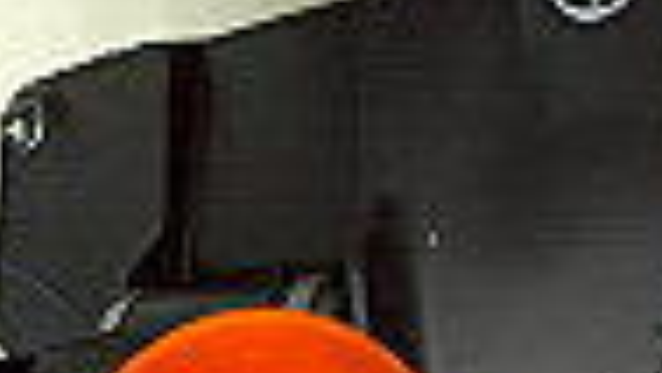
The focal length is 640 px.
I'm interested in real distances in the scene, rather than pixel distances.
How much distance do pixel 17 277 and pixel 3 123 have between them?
16.5 cm

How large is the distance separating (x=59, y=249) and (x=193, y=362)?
0.53 m

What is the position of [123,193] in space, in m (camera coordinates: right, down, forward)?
(-0.192, 0.007, 0.591)

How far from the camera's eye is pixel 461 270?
0.43m

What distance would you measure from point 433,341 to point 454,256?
5.8cm

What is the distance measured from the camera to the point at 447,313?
423mm

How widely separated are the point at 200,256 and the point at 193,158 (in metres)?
0.09

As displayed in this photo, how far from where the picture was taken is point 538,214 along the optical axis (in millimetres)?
415

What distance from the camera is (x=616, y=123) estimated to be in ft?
1.32

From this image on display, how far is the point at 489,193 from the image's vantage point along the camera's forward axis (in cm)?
43.0

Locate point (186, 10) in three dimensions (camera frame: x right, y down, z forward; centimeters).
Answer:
(-20.8, -25.4, 92.4)

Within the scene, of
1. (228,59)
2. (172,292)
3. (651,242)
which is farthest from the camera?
(228,59)

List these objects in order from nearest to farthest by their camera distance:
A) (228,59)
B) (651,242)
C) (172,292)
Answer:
1. (651,242)
2. (172,292)
3. (228,59)

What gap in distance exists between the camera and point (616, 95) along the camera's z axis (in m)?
0.41

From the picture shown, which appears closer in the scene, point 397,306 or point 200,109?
point 397,306

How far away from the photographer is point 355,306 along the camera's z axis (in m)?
0.40

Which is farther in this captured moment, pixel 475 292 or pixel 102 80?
pixel 102 80

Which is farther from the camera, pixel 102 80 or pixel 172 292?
pixel 102 80

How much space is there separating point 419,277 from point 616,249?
0.413 feet

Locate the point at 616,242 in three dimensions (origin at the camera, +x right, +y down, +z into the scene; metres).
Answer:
(0.177, 0.035, 0.392)

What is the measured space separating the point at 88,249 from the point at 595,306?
0.45 meters

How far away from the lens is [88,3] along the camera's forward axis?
100.9 centimetres

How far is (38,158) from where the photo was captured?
64.7 cm
